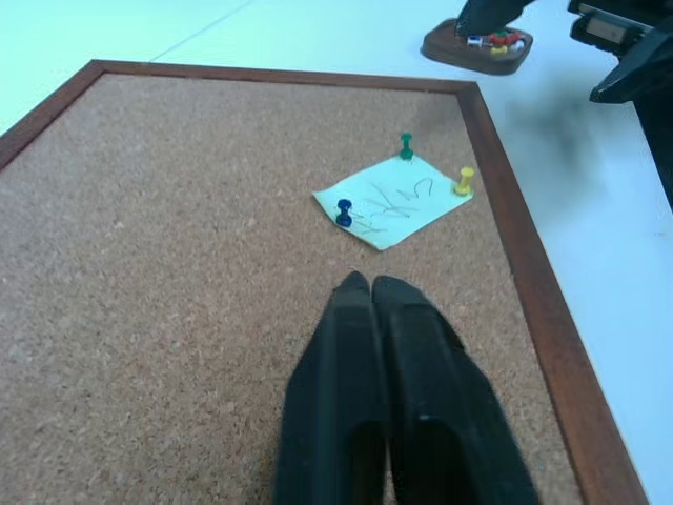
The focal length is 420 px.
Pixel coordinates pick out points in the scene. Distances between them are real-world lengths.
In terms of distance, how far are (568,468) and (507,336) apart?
0.05 m

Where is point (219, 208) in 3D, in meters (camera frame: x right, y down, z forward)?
(-0.058, -0.022, 0.202)

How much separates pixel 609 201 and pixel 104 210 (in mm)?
269

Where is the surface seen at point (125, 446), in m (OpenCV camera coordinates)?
(-0.065, 0.059, 0.125)

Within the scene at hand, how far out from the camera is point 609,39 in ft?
0.72

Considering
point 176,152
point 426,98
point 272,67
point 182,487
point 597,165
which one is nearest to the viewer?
point 182,487

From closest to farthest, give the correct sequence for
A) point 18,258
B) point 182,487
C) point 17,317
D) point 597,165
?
1. point 182,487
2. point 17,317
3. point 18,258
4. point 597,165

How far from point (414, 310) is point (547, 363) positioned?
0.10 meters

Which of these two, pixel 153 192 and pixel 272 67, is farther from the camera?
pixel 272 67

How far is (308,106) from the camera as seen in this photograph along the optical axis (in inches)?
10.98

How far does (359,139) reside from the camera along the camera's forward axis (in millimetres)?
254

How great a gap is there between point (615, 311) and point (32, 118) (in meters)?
0.34

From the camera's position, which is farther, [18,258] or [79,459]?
[18,258]

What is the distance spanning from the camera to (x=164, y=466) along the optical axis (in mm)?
121

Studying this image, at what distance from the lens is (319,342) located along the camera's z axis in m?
0.07

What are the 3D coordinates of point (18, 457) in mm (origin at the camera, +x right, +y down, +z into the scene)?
(-95, 61, 121)

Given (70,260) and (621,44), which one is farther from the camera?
(621,44)

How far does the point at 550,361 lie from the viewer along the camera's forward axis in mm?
150

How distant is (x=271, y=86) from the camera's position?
0.30 meters

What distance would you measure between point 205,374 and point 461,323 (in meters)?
0.10

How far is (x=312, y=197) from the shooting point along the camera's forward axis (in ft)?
0.70

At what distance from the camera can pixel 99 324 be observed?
154 millimetres

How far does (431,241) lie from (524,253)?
42mm
